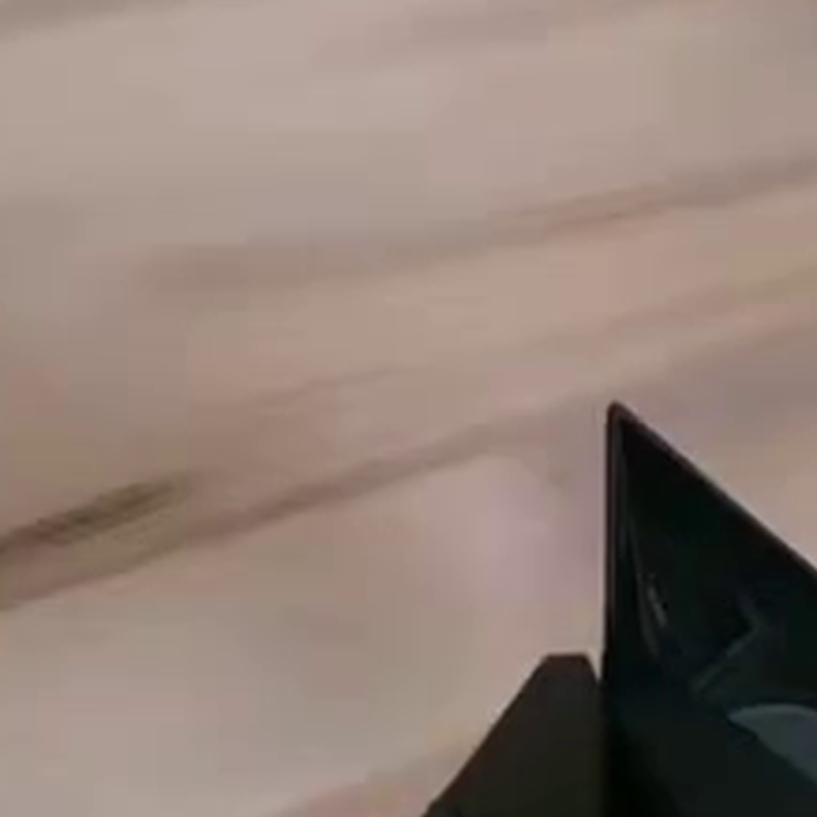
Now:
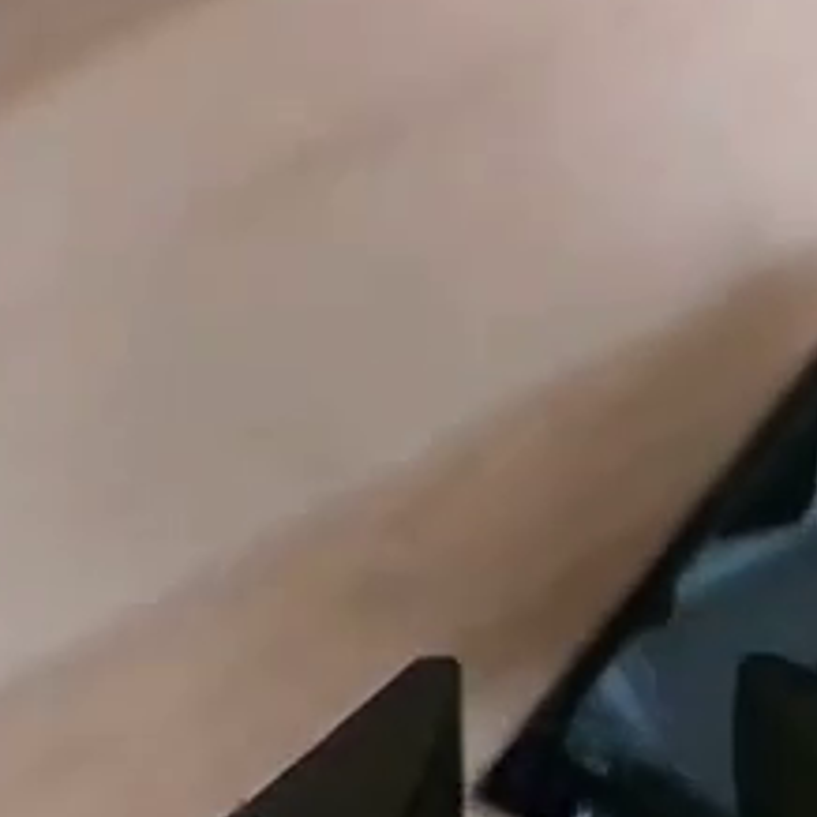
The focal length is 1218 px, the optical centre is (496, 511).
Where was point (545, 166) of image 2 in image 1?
out of view
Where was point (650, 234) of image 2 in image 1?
out of view
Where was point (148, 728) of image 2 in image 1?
out of view
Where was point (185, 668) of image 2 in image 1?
out of view
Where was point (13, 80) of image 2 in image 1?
out of view
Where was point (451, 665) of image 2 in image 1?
on the gripper
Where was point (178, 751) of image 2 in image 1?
out of view
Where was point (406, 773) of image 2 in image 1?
on the gripper
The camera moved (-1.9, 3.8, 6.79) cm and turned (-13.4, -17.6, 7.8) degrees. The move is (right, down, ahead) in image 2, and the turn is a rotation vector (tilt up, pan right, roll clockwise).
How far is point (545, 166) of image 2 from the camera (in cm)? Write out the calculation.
Match in image 1: out of view, so can't triangulate
Depth: about 10.9 cm
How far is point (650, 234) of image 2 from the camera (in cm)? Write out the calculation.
Match in image 1: out of view, so can't triangulate
Depth: about 11.3 cm
